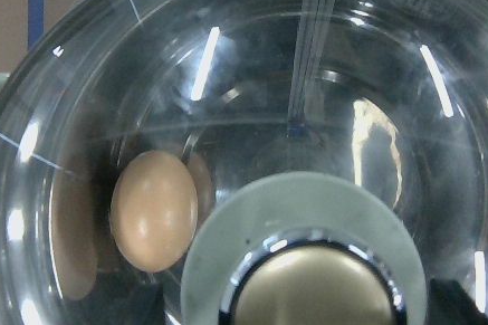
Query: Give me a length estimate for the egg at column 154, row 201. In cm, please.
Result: 5.8 centimetres
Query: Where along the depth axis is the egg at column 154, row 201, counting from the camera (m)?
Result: 0.245 metres
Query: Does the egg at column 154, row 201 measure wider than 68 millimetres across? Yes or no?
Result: no
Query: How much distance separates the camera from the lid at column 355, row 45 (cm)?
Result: 25.8 centimetres
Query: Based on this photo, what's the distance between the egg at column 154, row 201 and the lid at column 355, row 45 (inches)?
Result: 4.9 inches
